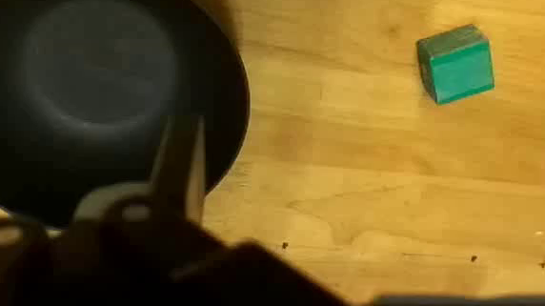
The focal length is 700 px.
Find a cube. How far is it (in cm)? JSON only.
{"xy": [454, 51], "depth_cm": 44.1}
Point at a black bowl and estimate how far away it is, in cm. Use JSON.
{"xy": [82, 53], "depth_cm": 42.6}
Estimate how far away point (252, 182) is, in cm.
48.3
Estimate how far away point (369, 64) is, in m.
0.45
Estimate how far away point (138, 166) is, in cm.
45.7
